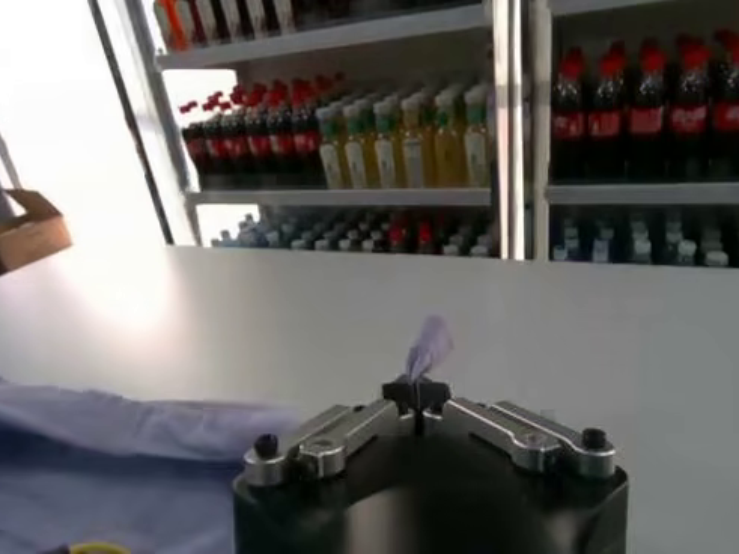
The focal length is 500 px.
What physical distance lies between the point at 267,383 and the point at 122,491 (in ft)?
0.432

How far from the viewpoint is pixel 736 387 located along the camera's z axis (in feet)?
1.100

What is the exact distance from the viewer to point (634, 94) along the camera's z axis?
0.912 metres

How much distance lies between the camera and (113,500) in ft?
1.108

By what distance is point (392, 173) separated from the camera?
3.844ft

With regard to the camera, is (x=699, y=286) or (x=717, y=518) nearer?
(x=717, y=518)

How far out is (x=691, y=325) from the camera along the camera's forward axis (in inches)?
16.01

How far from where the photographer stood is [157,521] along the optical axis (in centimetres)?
31.9

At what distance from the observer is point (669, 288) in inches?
18.23

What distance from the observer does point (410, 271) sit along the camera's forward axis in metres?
0.587

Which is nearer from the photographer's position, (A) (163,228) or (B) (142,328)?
(B) (142,328)

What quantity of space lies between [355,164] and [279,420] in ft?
3.018

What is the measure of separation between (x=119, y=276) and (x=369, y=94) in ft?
2.788

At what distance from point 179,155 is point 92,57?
0.539 m

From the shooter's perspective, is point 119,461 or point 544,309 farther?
point 544,309

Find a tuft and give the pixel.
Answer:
(426, 347)

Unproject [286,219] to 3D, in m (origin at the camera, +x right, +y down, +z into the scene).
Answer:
(-0.246, -0.174, 1.523)

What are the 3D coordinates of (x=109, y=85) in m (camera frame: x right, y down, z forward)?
(-1.127, -0.833, 2.239)
